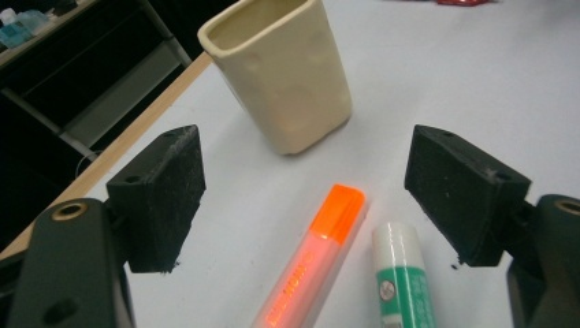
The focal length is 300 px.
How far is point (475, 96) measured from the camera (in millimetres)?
228

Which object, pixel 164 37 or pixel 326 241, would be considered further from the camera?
pixel 164 37

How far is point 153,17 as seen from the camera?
4.996 ft

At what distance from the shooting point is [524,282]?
2.61 inches

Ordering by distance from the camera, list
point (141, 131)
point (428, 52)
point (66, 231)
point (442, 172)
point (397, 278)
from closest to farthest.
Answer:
point (66, 231) < point (442, 172) < point (397, 278) < point (428, 52) < point (141, 131)

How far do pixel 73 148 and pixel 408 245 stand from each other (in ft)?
5.484

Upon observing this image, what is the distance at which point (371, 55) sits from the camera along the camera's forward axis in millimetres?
312

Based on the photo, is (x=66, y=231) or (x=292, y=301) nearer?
(x=66, y=231)

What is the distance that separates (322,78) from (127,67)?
5.448 ft

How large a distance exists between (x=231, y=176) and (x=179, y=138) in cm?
18.5

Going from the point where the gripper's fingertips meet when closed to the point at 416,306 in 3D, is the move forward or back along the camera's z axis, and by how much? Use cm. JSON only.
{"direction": "forward", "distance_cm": 2.8}

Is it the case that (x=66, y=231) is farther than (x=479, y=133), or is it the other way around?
(x=479, y=133)

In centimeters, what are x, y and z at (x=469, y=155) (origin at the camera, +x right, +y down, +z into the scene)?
(5.0, -0.3, 8.3)

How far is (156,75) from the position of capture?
5.509ft

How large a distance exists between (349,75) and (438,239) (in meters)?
0.190

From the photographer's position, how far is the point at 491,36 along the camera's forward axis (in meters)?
0.262

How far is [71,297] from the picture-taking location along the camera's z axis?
0.049 metres

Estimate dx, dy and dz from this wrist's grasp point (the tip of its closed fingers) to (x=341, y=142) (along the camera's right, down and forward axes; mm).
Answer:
(38, -14, 142)

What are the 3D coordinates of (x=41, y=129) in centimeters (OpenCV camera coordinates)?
(-109.4, -15.6, 129.5)

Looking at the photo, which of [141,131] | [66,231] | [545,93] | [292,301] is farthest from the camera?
[141,131]

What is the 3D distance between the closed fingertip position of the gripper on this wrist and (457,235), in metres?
0.055

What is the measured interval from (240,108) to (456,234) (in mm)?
291

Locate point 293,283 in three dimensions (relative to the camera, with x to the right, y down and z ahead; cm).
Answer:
(0.2, 7.0, 17.5)

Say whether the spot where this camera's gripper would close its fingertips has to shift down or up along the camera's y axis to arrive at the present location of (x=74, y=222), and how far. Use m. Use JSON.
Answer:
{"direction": "down", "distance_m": 0.017}

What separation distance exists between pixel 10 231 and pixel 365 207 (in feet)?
6.061

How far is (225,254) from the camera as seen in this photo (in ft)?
0.732

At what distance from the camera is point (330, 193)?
0.205 m
